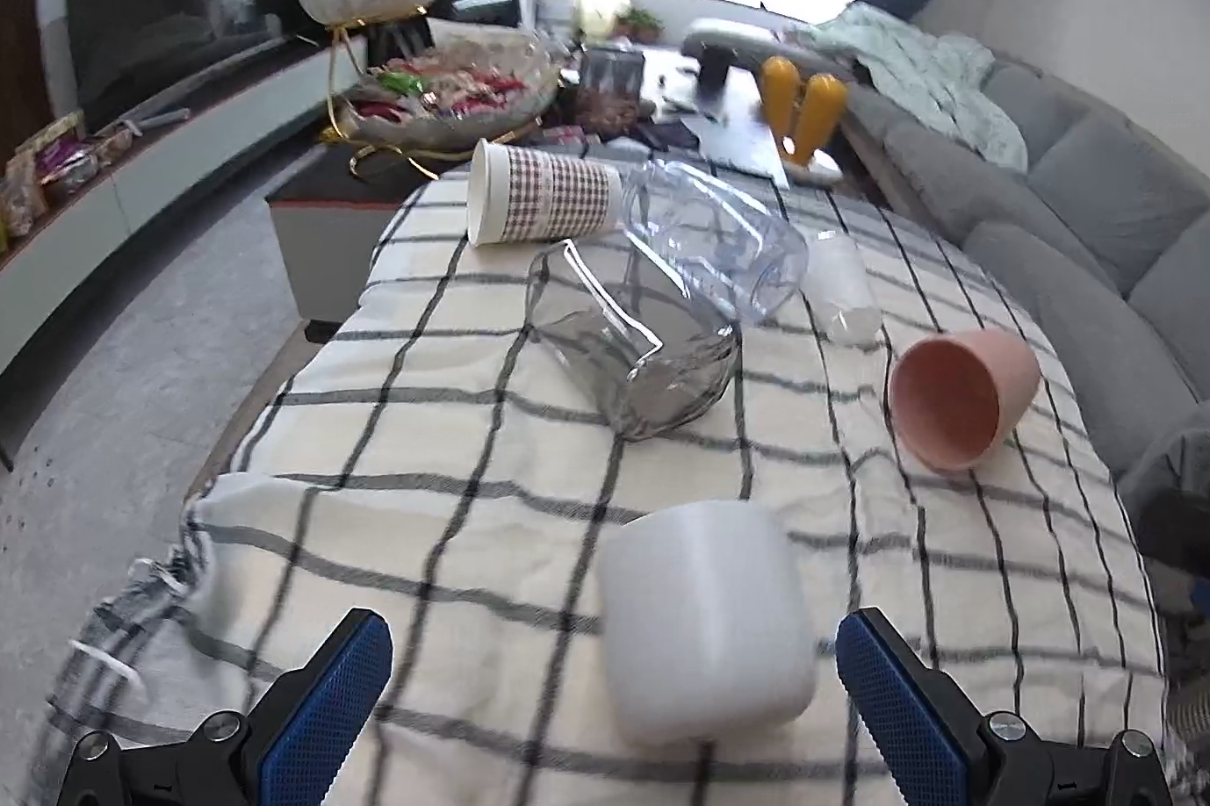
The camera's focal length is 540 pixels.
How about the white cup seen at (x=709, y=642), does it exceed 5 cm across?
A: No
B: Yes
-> B
